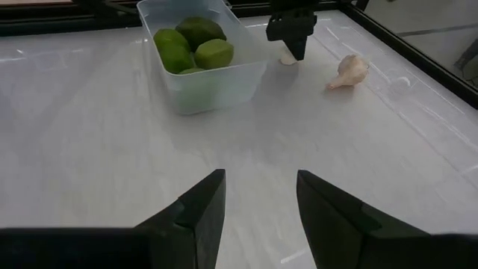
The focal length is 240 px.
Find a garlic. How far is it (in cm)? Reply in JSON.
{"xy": [352, 70], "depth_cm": 35.4}
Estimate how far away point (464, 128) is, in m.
0.351
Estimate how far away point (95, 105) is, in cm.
29.2
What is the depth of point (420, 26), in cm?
207.6
